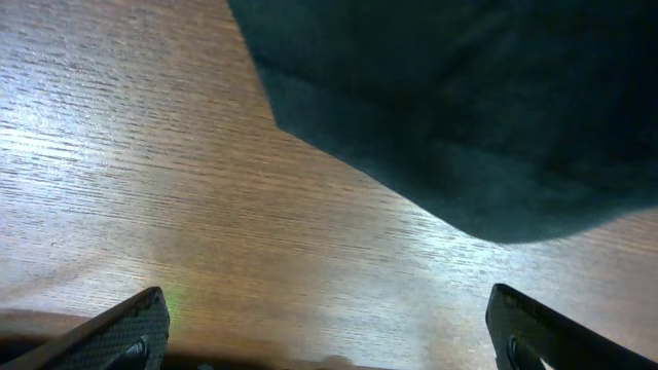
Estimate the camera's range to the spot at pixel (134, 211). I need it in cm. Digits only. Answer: 14.4
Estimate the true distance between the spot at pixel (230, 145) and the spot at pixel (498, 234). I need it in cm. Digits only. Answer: 12.6
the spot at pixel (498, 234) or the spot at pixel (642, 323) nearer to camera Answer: spot at pixel (498, 234)
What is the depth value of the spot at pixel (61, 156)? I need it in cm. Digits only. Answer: 12.9
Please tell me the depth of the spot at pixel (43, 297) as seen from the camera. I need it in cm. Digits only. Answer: 17.3
